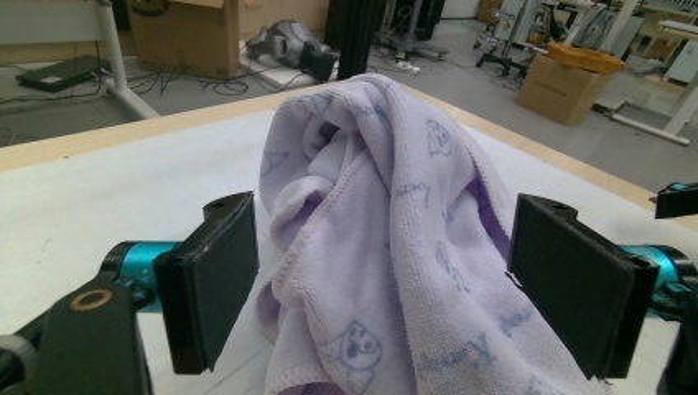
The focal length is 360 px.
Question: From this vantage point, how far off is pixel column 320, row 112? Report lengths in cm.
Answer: 17.8 cm.

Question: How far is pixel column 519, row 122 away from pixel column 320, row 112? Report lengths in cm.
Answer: 250.7 cm.

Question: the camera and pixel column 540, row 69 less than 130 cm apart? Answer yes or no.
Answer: No.

